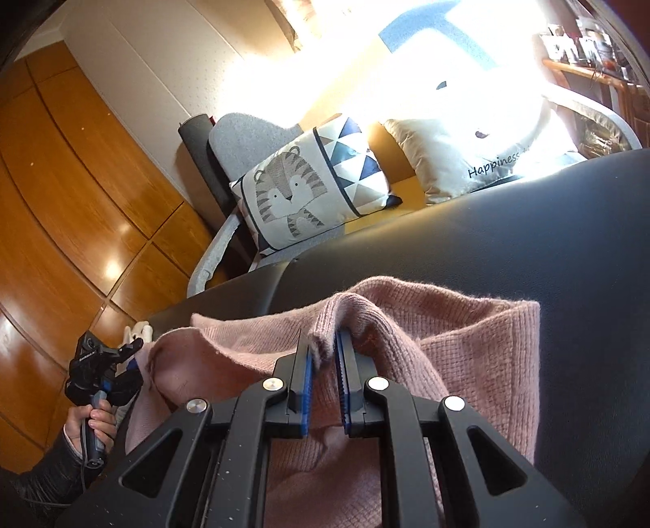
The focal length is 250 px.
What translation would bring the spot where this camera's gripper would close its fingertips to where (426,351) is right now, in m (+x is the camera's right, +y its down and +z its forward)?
(0.067, 0.015, 0.016)

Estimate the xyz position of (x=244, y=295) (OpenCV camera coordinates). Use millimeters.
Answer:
(-136, 41, 428)

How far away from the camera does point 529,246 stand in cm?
17.1

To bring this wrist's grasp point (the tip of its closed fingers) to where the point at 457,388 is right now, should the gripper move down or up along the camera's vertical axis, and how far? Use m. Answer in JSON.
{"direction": "down", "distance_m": 0.035}

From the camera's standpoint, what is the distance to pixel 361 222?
71.4 cm

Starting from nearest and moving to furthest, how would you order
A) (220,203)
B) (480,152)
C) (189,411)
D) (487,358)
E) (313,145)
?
(189,411) → (487,358) → (480,152) → (313,145) → (220,203)

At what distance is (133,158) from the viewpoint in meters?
0.949

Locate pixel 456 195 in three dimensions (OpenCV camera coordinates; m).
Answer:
(0.335, -0.189, 0.532)

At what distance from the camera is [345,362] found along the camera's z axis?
0.304 ft

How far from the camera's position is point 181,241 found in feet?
4.001

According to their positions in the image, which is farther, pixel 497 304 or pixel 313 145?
pixel 313 145

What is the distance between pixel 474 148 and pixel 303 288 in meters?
0.525

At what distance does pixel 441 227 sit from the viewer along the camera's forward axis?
254mm

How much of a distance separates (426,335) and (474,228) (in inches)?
5.33

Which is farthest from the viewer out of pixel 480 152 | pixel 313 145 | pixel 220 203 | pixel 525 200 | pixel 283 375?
pixel 220 203

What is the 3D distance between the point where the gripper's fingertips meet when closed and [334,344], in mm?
21

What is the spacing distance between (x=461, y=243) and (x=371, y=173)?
1.676ft

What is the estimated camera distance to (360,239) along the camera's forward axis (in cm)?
33.1

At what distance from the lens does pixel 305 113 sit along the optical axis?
777mm

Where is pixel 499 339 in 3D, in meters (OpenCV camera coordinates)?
(0.111, 0.042, 0.123)

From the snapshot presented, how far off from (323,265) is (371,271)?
3.28 inches

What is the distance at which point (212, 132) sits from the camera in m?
0.853

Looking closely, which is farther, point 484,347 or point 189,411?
point 484,347

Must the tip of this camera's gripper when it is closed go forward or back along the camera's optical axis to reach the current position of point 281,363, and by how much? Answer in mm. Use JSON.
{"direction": "back", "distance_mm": 34}

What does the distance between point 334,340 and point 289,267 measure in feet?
0.965

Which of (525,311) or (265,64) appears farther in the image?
(265,64)

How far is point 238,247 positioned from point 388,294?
2.935ft
